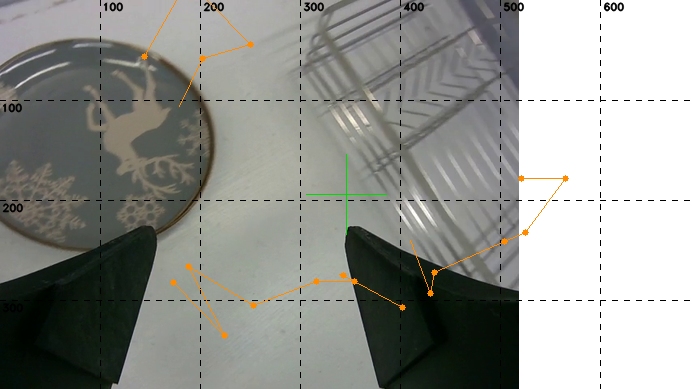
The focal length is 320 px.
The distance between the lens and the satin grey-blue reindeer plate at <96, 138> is 0.309 m.
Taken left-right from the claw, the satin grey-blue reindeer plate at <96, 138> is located 0.156 m to the left.
